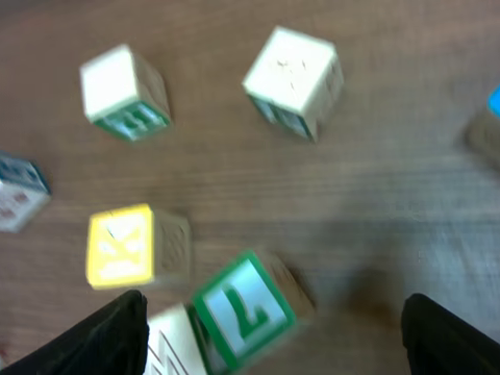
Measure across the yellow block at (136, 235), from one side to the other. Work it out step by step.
Physical span: about 3.2 cm
Edge pixels: (134, 206), (141, 285)
Span in the image = sqrt((141 - 134)^2 + (285 - 206)^2) = 79 px
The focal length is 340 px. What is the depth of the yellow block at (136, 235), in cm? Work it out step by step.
Distance from the camera = focal length * physical span / span in the image = 340 * 3.2 / 79 = 13.8 cm
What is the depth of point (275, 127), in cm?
16.5
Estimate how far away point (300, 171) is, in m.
0.155
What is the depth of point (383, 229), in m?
0.138
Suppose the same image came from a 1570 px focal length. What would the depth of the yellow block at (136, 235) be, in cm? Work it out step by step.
Distance from the camera = focal length * physical span / span in the image = 1570 * 3.2 / 79 = 63.6 cm
